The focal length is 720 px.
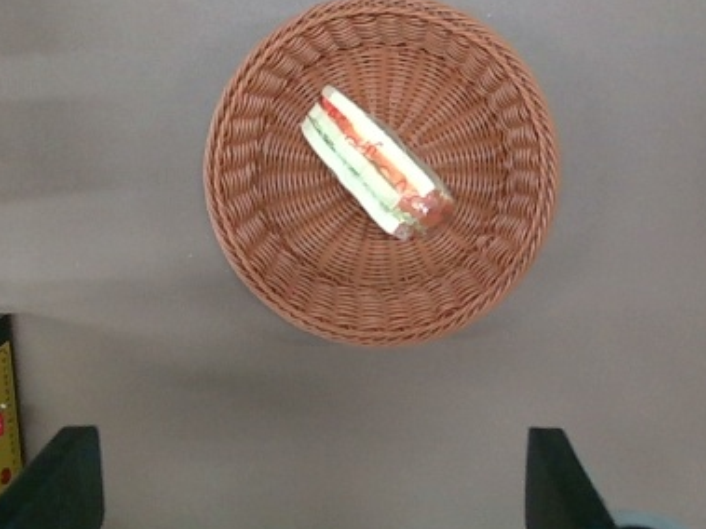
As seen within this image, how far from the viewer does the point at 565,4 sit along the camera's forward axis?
23.02 inches

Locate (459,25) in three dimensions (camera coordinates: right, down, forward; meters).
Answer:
(0.082, -0.184, 0.541)

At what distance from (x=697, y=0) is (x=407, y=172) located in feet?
0.959

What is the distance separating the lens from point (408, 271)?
2.037 feet

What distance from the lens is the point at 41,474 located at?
126mm

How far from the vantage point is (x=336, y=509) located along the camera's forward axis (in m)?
0.689

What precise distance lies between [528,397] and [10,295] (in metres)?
0.471

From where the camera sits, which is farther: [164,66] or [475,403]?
[475,403]

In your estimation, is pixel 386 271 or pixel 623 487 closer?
pixel 386 271

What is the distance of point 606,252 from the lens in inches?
24.96

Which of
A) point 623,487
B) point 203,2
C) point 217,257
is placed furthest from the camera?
point 623,487

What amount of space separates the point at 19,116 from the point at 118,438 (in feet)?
1.004

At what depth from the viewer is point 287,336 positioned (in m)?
0.652

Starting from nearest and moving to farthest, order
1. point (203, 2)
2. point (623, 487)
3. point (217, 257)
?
point (203, 2)
point (217, 257)
point (623, 487)

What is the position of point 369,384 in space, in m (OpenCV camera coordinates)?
(0.016, 0.107, 0.660)

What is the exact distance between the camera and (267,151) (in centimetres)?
59.3

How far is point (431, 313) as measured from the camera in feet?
1.961

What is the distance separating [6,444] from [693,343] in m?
0.619

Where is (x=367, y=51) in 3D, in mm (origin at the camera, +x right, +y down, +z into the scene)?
(12, -174, 578)

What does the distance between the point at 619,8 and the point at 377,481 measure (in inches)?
18.51

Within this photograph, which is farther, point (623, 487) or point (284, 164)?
point (623, 487)

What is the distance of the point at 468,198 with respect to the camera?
0.606 m

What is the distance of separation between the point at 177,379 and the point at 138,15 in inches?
12.51
